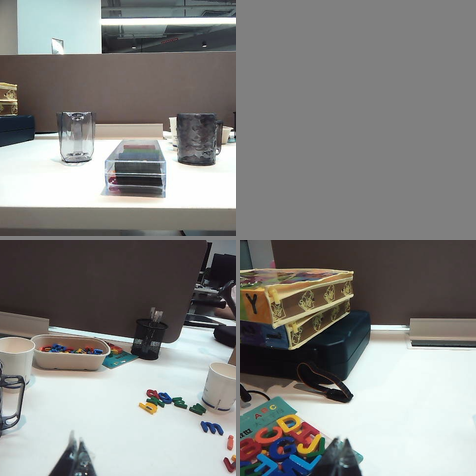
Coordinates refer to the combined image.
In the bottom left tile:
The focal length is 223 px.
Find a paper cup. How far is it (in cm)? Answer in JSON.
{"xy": [225, 386], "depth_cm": 41.3}
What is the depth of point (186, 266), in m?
0.630
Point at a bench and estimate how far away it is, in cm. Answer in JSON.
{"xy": [85, 407], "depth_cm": 40.3}
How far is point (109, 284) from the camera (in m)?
0.663
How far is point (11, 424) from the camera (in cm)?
32.7
